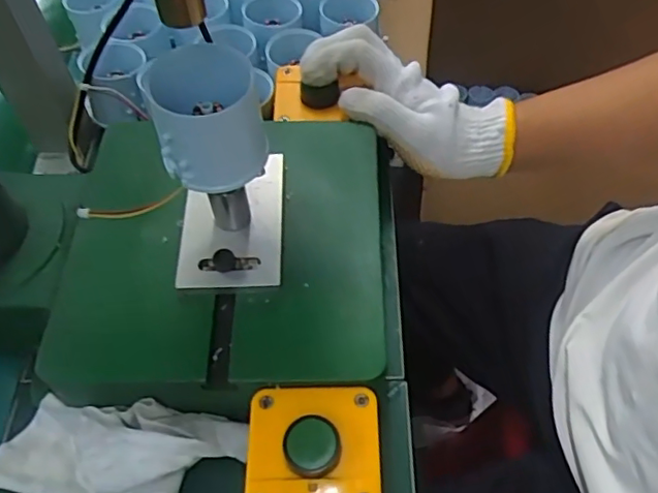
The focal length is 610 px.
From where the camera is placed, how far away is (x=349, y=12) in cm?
54.0

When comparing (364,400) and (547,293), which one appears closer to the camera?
(364,400)

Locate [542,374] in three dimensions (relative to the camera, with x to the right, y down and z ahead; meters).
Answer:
(0.212, 0.127, 0.596)

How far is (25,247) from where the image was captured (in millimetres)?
371

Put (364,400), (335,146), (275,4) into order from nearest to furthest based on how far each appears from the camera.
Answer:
1. (364,400)
2. (335,146)
3. (275,4)

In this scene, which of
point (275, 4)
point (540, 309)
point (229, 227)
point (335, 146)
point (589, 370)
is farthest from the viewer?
point (540, 309)

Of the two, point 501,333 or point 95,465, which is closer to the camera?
point 95,465

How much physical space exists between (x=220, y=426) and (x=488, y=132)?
284 millimetres

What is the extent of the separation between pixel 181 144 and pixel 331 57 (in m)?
0.177

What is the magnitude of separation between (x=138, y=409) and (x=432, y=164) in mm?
260

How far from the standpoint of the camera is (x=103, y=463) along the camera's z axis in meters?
0.347

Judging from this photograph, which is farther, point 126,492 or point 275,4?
point 275,4

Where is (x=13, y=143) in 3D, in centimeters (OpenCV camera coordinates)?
(-27.6, -9.0, 53.6)

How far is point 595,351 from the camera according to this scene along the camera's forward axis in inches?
18.17

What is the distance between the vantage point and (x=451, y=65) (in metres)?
1.462

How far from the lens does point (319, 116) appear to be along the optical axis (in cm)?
44.2

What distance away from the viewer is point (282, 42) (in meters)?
0.502

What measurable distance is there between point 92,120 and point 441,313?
0.381 meters

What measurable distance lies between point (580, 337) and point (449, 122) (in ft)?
0.666

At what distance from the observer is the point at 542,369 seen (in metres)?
0.598

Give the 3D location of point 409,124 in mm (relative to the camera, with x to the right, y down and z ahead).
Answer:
(56, -85, 422)

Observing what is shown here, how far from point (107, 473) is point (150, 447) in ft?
0.098

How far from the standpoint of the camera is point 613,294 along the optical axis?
476mm
